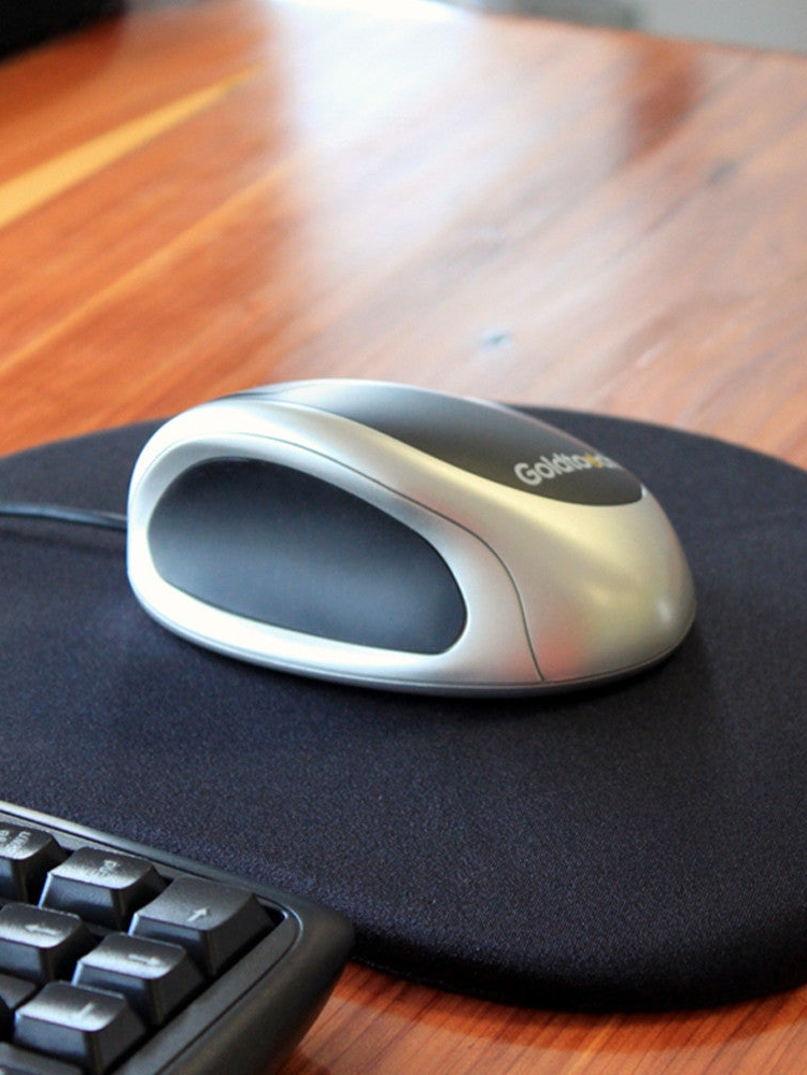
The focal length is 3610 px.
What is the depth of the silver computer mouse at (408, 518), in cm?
69.9
